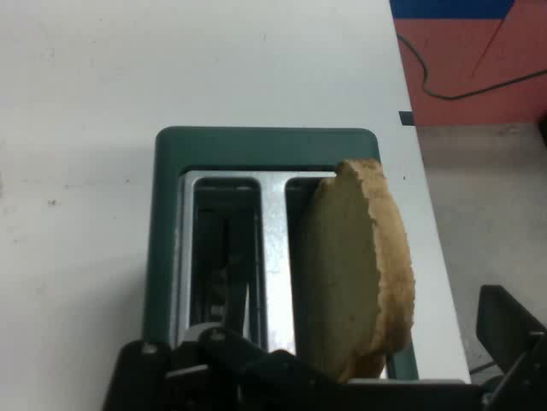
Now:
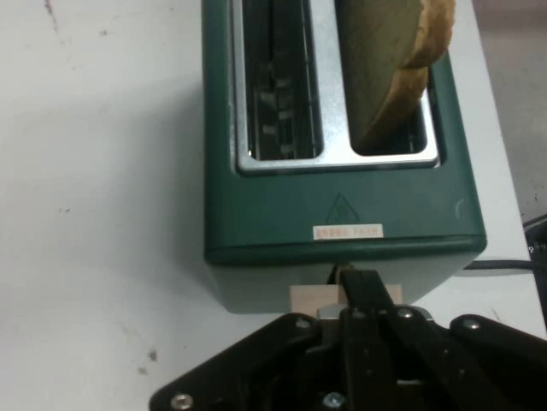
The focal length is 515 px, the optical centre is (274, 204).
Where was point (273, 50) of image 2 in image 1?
[227, 256]
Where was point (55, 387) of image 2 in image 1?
out of view
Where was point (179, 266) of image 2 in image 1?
out of view
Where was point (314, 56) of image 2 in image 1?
[265, 314]
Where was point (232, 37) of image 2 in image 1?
[178, 282]
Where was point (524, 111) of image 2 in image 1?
[478, 250]
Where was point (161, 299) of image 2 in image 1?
out of view
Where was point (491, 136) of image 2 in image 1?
[450, 338]
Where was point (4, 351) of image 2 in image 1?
out of view
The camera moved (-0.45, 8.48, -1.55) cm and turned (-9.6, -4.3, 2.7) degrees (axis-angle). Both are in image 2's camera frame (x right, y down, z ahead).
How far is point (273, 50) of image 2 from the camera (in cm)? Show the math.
Same point in image 1: (227, 256)
Lens distortion: small
Without the rotation = (227, 256) rotated by (9.6, 4.3, -2.7) degrees = (266, 171)
Shift in y = 171 - 50 = 121 px
Pixels from centre = 171 - 204 = -33 px
Depth = (focal length · move down - pixels from centre · move ahead) / shift = (515 · 8.48 - (-33) · (-1.55)) / 121 = (4367.2 - 51.15) / 121 = 4316.05 / 121 = 35.7 cm
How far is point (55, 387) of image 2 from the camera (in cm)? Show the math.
Same point in image 1: out of view, so can't triangulate
Estimated depth ≈ 36.2 cm
